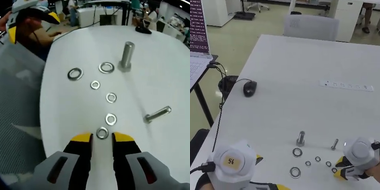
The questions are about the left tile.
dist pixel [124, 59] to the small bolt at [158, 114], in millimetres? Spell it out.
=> One hundred twenty-one millimetres.
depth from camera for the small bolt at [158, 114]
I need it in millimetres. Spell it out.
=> Eighty-eight millimetres.
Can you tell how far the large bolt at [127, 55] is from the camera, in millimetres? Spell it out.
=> One hundred forty-one millimetres.
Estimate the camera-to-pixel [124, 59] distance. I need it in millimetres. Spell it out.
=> One hundred fifty-two millimetres.
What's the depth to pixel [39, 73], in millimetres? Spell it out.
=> Two hundred fifteen millimetres.
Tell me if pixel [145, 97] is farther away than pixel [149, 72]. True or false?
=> False.
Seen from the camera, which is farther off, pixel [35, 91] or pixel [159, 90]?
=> Pixel [35, 91].
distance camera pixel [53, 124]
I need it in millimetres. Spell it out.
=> One hundred thirty-five millimetres.
